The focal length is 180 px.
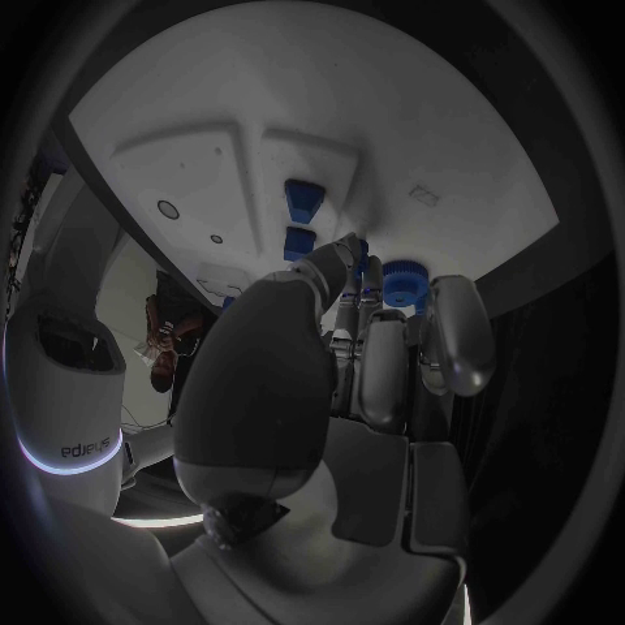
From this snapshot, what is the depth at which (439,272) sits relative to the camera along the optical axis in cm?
15.2

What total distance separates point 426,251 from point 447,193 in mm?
55

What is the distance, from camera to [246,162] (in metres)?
0.09

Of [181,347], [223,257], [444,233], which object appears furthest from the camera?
[181,347]

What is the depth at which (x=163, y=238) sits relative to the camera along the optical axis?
0.17 m

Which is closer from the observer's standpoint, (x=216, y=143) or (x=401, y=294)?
(x=216, y=143)

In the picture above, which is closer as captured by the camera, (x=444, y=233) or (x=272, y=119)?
(x=272, y=119)

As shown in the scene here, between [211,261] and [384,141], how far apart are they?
218 millimetres

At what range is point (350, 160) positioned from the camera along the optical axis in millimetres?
78

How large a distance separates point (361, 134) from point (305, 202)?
0.141ft

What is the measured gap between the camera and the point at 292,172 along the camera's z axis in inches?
3.47

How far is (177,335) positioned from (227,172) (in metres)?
1.35

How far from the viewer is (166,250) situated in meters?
0.19

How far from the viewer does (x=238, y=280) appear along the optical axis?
0.698ft

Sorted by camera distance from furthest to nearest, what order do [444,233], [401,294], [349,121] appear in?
[401,294]
[444,233]
[349,121]

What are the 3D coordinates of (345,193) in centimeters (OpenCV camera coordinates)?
(1.9, -5.8, 9.6)

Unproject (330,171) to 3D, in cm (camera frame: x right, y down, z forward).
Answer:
(0.8, -6.3, 8.5)

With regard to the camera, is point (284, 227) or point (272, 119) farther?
point (284, 227)

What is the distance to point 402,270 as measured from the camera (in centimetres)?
14.8

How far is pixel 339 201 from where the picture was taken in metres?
0.10

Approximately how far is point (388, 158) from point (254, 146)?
77 mm

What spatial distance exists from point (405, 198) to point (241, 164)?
10.6 cm

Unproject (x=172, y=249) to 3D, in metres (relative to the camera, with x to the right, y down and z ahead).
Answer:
(-0.192, -0.070, 0.186)
